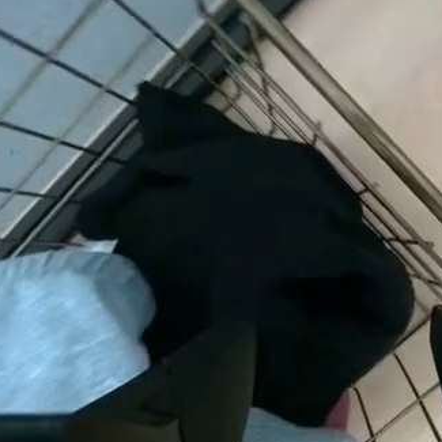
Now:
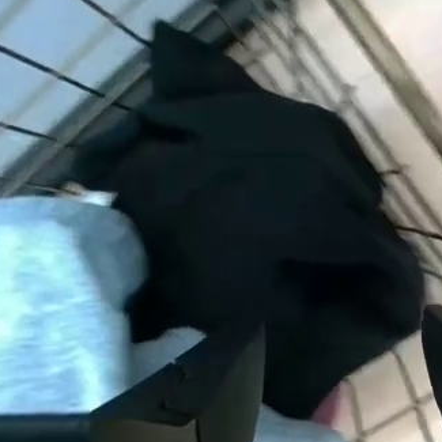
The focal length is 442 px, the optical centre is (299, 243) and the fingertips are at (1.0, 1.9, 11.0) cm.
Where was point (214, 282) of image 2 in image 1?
[219, 306]
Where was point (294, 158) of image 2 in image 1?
[275, 190]
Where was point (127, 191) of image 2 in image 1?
[126, 237]
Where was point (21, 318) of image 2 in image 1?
[53, 360]
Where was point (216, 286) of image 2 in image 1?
[222, 310]
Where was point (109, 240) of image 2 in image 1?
[120, 281]
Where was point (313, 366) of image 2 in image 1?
[317, 371]
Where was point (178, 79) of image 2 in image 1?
[166, 130]
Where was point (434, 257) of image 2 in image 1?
[415, 261]
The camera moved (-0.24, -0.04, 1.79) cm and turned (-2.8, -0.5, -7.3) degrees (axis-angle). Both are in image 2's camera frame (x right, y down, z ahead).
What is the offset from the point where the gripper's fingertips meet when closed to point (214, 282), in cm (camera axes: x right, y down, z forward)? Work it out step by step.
Match in image 1: (219, 306)
Lens distortion: small
Without the rotation = (219, 306) rotated by (2.8, 0.5, 7.3) degrees = (217, 274)
Disparity in y = 274 - 282 = -8 px, too small to triangulate
Estimated depth ~ 15.1 cm
Right of the camera = (x - centre x) * depth / focal length = (214 - 299) * 15.1 / 442 = -2.9 cm
Down from the camera = (y - centre y) * depth / focal length = (282 - 243) * 15.1 / 442 = 1.3 cm
From the fingertips = (right, down, depth) - fingertips = (-2.9, 1.3, 15.1) - (1.0, 1.9, 11.0) = (-3.9, -0.6, 4.1) cm
Between the fingers? no
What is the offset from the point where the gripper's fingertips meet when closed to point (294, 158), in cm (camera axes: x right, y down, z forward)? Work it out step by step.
Match in image 1: (275, 190)
Lens distortion: small
Without the rotation = (275, 190) rotated by (2.8, 0.5, 7.3) degrees = (287, 166)
Disparity in y = 166 - 158 = 8 px, too small to triangulate
Estimated depth ~ 15.3 cm
Right of the camera = (x - centre x) * depth / focal length = (294 - 299) * 15.3 / 442 = -0.2 cm
Down from the camera = (y - centre y) * depth / focal length = (158 - 243) * 15.3 / 442 = -2.9 cm
From the fingertips = (right, down, depth) - fingertips = (-0.2, -2.9, 15.3) - (1.0, 1.9, 11.0) = (-1.2, -4.8, 4.3) cm
Between the fingers? no
